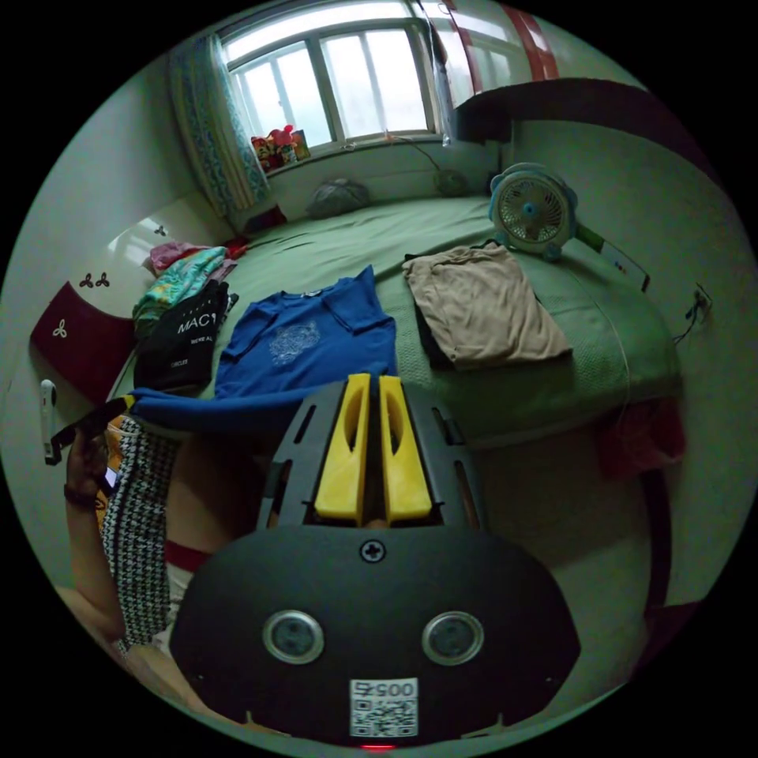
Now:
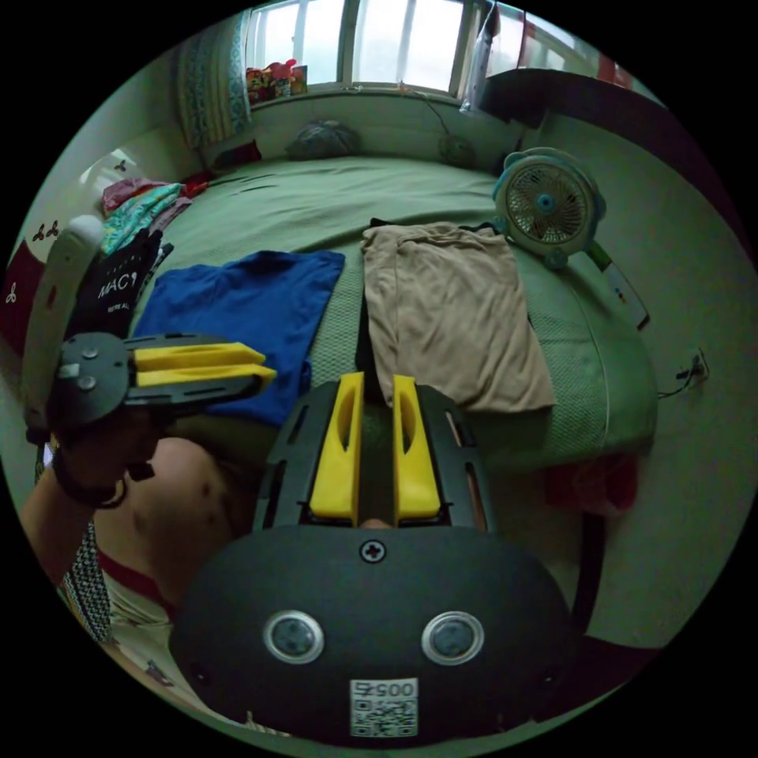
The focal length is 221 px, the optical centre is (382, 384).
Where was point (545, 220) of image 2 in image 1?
[535, 224]
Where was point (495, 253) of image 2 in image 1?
[500, 259]
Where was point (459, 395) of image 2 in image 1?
[497, 350]
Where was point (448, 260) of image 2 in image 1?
[468, 271]
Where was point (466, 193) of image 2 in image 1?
[469, 219]
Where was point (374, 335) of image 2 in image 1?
[432, 325]
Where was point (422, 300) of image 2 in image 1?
[457, 299]
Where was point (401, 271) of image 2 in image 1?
[438, 285]
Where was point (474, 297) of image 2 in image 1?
[492, 292]
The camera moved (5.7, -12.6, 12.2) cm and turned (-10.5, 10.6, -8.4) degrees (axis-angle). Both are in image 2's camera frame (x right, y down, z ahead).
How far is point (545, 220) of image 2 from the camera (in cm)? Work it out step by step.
Match in image 1: (535, 224)
Lens distortion: too large to triangulate
Depth by eye: about 44.0 cm
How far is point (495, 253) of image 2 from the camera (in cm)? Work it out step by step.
Match in image 1: (500, 259)
Lens distortion: too large to triangulate
Depth by eye: about 40.5 cm
